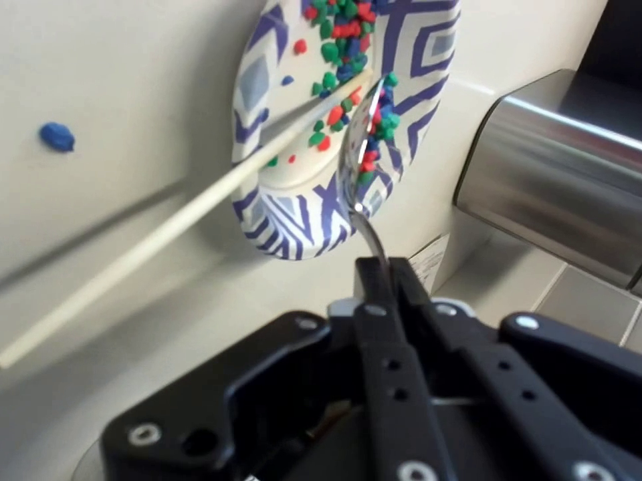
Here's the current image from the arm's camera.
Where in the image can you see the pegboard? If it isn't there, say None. None
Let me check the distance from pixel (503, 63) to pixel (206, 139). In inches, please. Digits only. 12.5
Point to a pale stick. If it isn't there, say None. (160, 237)
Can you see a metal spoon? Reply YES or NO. YES
